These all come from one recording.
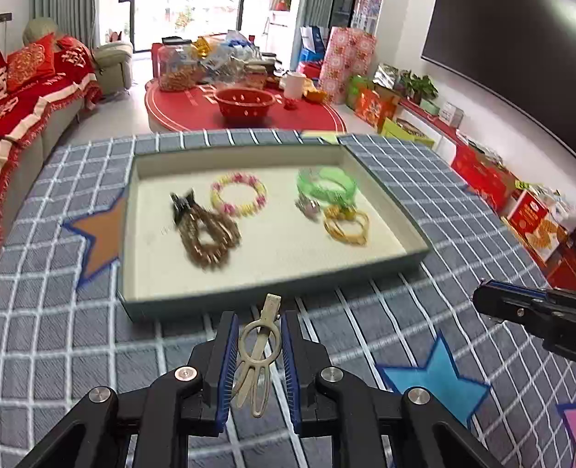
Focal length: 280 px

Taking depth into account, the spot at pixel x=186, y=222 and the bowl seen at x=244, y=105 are 54.4 cm apart.
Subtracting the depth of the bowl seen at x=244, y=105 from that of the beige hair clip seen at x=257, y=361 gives -57.8 cm.
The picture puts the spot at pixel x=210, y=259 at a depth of 24.3 cm.
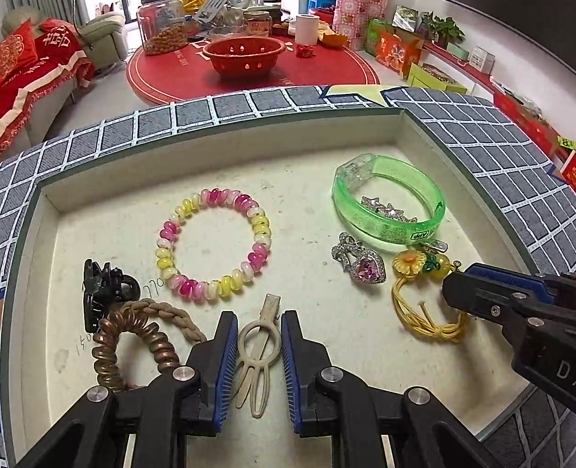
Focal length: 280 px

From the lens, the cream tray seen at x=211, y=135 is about 17.3 cm away.
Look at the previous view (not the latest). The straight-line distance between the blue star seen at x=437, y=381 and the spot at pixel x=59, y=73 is 217.2 cm.
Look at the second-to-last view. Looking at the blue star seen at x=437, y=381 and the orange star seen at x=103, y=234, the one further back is the orange star.
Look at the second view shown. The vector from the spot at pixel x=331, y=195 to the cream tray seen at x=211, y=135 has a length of 8.7 cm.
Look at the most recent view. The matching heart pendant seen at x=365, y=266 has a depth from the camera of 14.1 cm.
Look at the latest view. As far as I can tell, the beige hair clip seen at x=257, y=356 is 11.7 cm from the camera.
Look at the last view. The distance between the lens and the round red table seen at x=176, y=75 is 58.5 cm.
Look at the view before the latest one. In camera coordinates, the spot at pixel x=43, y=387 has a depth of 12.9 cm.
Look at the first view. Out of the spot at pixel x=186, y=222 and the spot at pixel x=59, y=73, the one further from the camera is the spot at pixel x=59, y=73.
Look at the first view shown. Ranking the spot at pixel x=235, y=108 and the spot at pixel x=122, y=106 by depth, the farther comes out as the spot at pixel x=122, y=106.
